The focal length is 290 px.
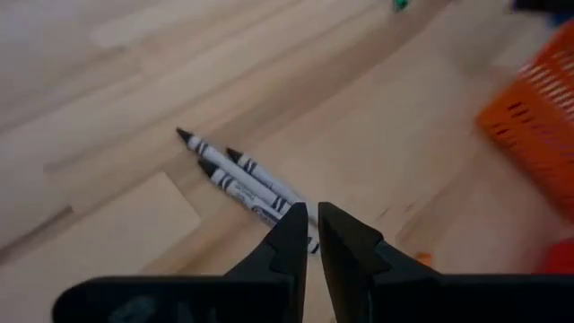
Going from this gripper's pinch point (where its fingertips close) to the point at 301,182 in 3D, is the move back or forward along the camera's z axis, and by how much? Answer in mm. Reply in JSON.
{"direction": "forward", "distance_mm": 91}

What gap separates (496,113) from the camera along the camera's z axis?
0.756 ft

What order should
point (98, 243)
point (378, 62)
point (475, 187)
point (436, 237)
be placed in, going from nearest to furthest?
point (98, 243), point (436, 237), point (475, 187), point (378, 62)

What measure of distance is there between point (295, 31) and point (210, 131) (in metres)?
0.12

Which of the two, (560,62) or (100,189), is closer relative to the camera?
(100,189)

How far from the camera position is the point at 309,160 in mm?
208

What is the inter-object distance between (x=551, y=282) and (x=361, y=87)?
0.23 m

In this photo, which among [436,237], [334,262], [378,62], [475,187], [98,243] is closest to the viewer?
[334,262]

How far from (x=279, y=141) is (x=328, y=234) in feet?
0.42

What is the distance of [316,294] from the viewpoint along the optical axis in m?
0.18

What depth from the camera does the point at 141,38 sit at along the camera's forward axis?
0.688ft

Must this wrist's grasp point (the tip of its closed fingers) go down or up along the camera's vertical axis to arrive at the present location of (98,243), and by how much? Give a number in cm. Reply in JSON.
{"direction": "down", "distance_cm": 2.5}

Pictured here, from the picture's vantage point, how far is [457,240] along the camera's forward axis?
215mm

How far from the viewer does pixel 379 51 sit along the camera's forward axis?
26.2 cm

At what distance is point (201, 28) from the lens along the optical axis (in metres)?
0.23

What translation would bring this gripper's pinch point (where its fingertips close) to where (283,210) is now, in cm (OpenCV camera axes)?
(-1.3, 1.1, 7.9)

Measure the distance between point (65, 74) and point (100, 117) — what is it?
0.04 m

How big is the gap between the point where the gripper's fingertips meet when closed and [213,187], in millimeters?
96

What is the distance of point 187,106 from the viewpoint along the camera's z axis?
0.20 meters

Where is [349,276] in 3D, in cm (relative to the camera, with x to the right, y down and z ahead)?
(1.5, 2.8, 7.1)

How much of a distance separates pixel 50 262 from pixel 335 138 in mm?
189

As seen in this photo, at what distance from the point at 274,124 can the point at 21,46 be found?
6.78 inches

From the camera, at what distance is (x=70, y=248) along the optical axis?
0.512ft

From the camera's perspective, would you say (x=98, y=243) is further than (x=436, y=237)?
No

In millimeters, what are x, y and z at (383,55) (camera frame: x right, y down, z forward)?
(86, -99, 262)

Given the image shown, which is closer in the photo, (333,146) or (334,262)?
(334,262)

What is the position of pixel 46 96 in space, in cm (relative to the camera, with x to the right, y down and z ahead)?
(-15.2, -4.2, 18.0)
